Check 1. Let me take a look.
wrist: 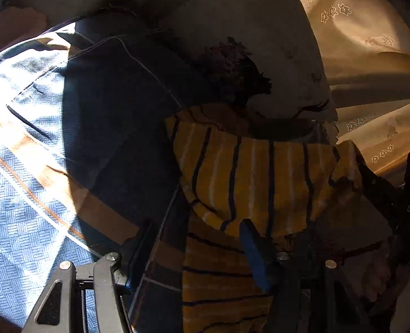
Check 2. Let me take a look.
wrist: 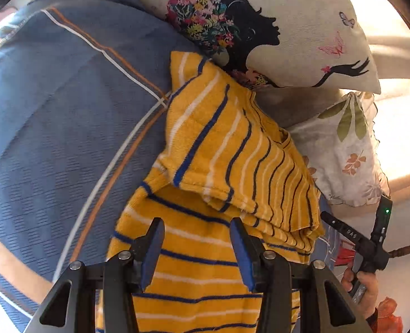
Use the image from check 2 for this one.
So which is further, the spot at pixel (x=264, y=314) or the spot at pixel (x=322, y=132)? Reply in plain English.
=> That would be the spot at pixel (x=322, y=132).
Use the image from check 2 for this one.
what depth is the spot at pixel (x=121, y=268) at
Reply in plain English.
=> I'd estimate 6.0cm.
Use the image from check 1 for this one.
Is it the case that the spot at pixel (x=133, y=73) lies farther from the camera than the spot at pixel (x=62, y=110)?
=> Yep.
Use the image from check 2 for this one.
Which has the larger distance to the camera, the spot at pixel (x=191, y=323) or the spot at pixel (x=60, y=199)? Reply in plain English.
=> It would be the spot at pixel (x=191, y=323).
